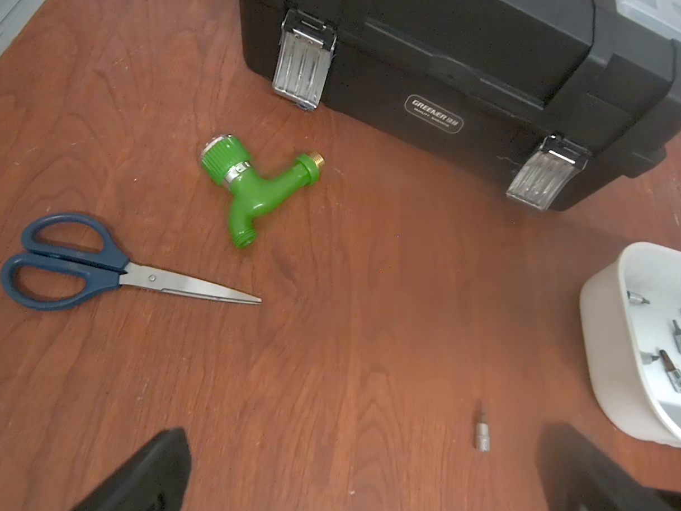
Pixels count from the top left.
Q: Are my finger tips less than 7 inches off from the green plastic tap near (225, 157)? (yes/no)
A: No.
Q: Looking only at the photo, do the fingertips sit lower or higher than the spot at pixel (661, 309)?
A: Lower.
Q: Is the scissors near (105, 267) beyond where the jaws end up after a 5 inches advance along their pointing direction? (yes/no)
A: Yes.
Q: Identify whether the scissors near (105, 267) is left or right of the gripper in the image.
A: left
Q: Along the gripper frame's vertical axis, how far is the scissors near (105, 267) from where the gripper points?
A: 2.3 inches down.
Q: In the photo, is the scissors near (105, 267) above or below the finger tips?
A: Above.
